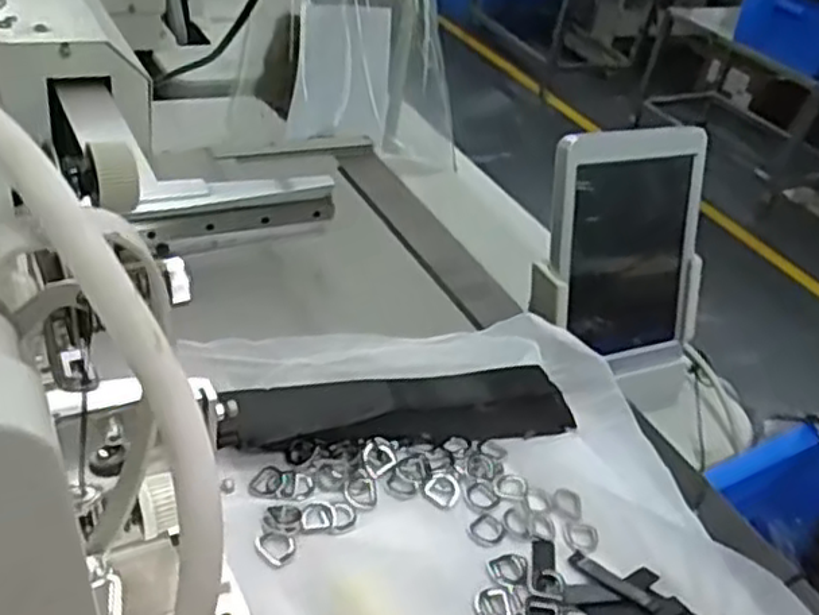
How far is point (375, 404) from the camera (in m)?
0.48
